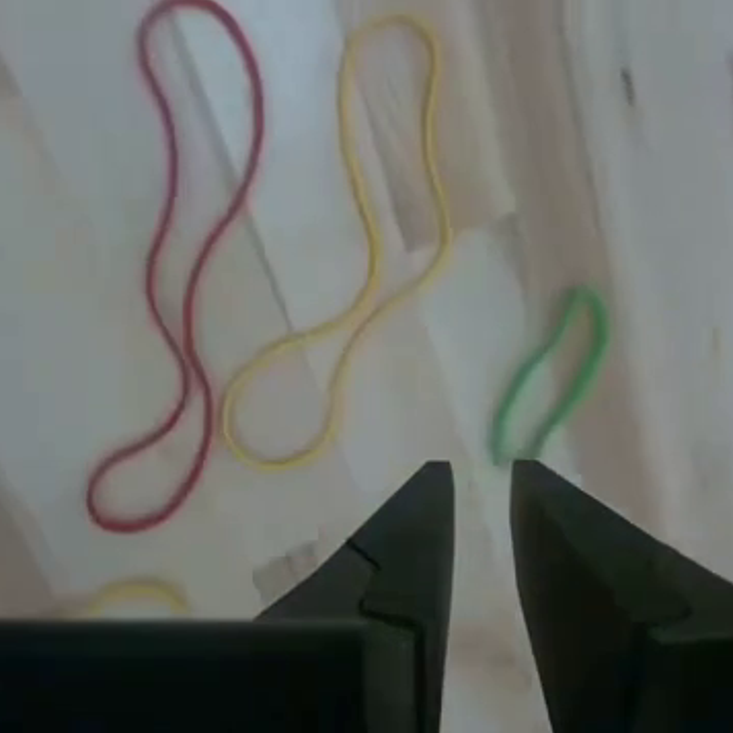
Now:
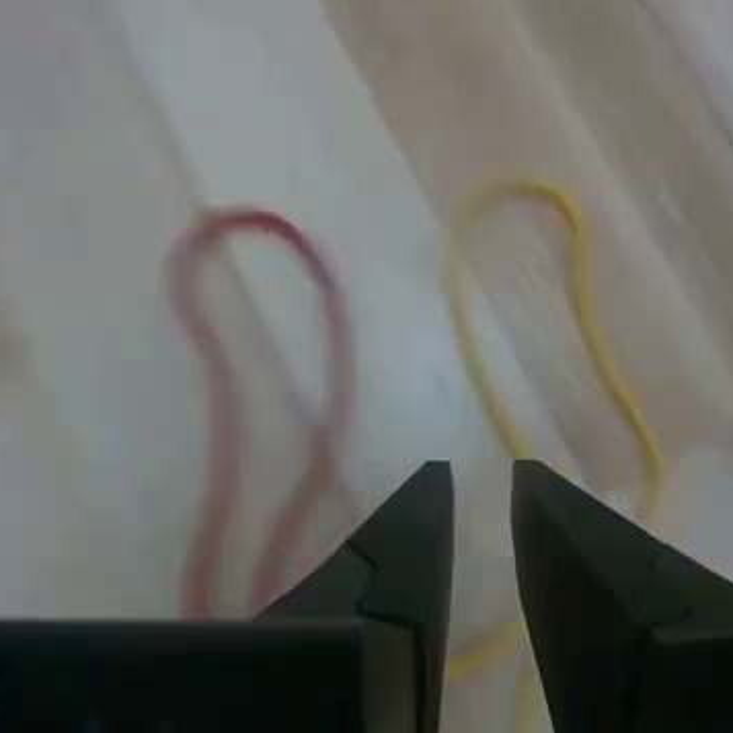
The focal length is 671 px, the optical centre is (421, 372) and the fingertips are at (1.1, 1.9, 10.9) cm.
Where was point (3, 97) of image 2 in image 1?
out of view
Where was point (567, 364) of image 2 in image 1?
[408, 159]
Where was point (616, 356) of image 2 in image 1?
[440, 159]
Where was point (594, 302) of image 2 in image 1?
[434, 119]
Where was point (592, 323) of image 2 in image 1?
[430, 134]
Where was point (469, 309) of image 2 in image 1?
[349, 105]
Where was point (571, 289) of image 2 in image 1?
[421, 106]
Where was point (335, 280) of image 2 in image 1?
[259, 68]
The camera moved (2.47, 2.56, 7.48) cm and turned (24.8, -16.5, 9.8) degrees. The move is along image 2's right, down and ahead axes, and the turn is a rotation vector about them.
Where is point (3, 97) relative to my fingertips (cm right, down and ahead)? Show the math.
Match in image 1: out of view, so can't triangulate
Depth ≈ 14.1 cm
Right of the camera ≈ -8.9 cm
Down from the camera ≈ -5.9 cm
Offset = (right, down, depth) - fingertips = (-8.9, -5.9, 14.1) - (1.1, 1.9, 10.9) = (-10.0, -7.8, 3.2) cm
Is that point where the fingertips would close? no
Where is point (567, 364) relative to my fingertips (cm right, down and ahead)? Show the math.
Match in image 1: (408, 159)
Lens distortion: small
With the camera's turn undone = (408, 159) rotated by (-24.8, 16.5, -9.8) degrees = (593, 444)
Disparity in y = 444 - 364 = 80 px
Pixels from centre = 444 - 372 = 72 px
Depth = (focal length · move down - pixels from centre · move ahead) / disparity = (671 · 2.56 - 72 · 7.48) / 80 = (1717.76 - 538.56) / 80 = 1179.2 / 80 = 14.7 cm
Right of the camera = (x - centre x) · depth / focal length = (567 - 421) · 14.7 / 671 = 3.2 cm
Down from the camera = (y - centre y) · depth / focal length = (364 - 372) · 14.7 / 671 = -0.2 cm
Offset = (right, down, depth) - fingertips = (3.2, -0.2, 14.7) - (1.1, 1.9, 10.9) = (2.1, -2.1, 3.8) cm
Is that point where the fingertips would close? no
